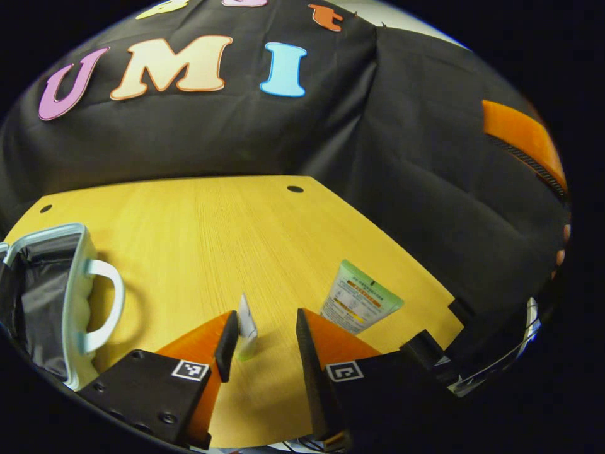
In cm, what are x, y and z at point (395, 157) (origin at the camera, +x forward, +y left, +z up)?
(78.8, -42.7, 34.8)

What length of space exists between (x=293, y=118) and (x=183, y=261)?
2.088ft

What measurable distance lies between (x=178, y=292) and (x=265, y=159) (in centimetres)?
59.4

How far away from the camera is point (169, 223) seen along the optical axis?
0.34m

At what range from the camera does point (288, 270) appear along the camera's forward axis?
1.028 ft

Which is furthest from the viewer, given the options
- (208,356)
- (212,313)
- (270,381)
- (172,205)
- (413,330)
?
(172,205)

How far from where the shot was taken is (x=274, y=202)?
1.720 ft

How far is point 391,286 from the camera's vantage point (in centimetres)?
33.6

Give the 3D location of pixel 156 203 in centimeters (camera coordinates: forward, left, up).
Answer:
(39.4, 35.0, 6.9)

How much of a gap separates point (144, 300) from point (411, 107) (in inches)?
41.22

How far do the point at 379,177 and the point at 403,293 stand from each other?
0.69m

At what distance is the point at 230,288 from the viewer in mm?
252

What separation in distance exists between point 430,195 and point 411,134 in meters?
0.29

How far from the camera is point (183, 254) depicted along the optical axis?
28.1 cm

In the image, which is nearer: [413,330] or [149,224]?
[413,330]

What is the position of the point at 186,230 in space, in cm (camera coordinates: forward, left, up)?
(33.6, 21.9, -0.7)

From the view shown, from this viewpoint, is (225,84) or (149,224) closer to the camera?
(149,224)

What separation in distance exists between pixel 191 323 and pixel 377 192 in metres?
0.89

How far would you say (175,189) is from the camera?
1.562 ft

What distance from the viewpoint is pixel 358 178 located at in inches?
35.41

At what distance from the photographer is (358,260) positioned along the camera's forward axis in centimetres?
38.2

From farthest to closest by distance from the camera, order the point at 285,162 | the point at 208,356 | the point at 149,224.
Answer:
1. the point at 285,162
2. the point at 149,224
3. the point at 208,356

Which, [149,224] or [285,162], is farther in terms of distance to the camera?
[285,162]
